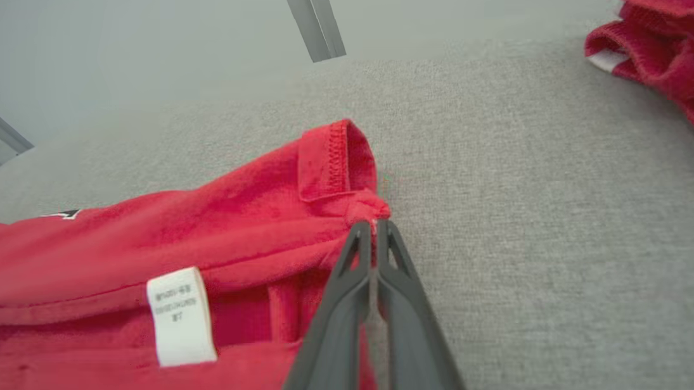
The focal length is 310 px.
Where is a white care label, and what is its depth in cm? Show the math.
Location: (175, 290)
Endpoints: (173, 272), (188, 363)
Apparent size = sqrt((188 - 173)^2 + (363 - 272)^2) = 92 px
Real size ≈ 3.2 cm
Distance = focal length * real size / apparent size = 310 * 3.2 / 92 = 10.8 cm
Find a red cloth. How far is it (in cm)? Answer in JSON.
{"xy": [223, 224], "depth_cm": 13.7}
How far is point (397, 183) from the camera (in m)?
0.160
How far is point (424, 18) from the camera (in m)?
0.539
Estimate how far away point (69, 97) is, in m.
0.780
